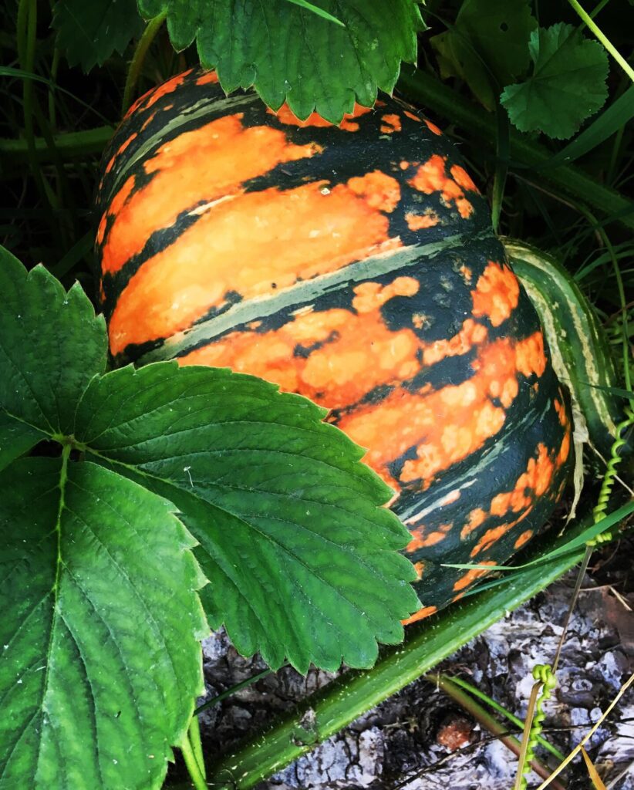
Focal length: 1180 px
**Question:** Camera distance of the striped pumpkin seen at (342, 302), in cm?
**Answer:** Roughly 40 cm from the viewpoint.

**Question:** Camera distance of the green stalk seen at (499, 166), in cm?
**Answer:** Roughly 50 cm from the viewpoint.

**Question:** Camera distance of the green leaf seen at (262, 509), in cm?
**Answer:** Roughly 38 cm from the viewpoint.

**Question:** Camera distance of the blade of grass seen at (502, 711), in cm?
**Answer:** Roughly 52 cm from the viewpoint.

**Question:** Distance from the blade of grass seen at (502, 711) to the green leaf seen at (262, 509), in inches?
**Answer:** Estimated: 8 in.

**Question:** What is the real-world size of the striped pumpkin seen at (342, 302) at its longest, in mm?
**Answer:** It comes to about 203 mm.

